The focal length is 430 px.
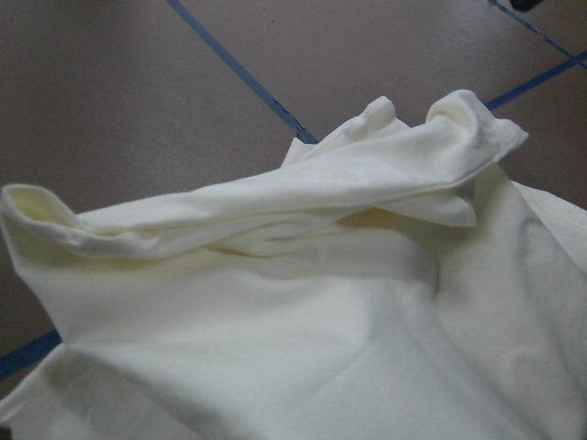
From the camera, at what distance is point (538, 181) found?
0.355 meters

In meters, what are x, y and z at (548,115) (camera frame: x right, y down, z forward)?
(0.250, -0.105, 0.418)

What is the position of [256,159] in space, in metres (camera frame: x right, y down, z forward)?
(-0.026, -0.044, 0.298)

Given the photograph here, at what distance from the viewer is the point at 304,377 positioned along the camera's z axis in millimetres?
187

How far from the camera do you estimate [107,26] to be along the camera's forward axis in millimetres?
346

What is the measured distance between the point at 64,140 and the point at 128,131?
3.9cm

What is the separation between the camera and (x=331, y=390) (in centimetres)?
18.6

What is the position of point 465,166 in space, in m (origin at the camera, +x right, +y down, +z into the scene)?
(0.100, -0.033, 0.250)

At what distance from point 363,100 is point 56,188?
0.805 ft

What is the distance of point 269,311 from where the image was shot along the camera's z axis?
0.217 meters

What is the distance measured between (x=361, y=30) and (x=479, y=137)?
23.0cm

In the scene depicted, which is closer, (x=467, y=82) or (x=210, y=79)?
(x=210, y=79)

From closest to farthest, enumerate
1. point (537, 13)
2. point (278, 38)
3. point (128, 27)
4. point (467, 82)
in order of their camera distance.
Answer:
point (128, 27)
point (278, 38)
point (467, 82)
point (537, 13)

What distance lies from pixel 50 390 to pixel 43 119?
179 millimetres

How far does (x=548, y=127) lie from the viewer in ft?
1.333

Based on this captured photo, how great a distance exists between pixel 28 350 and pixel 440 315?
21.4 centimetres

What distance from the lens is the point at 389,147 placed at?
258 mm

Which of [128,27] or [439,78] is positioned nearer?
[128,27]

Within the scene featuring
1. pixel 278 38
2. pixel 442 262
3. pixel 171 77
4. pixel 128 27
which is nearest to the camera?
pixel 442 262

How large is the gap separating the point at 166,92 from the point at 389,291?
216 millimetres

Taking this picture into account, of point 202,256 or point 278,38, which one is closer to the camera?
point 202,256

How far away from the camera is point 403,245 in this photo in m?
0.261

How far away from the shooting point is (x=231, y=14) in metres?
0.396
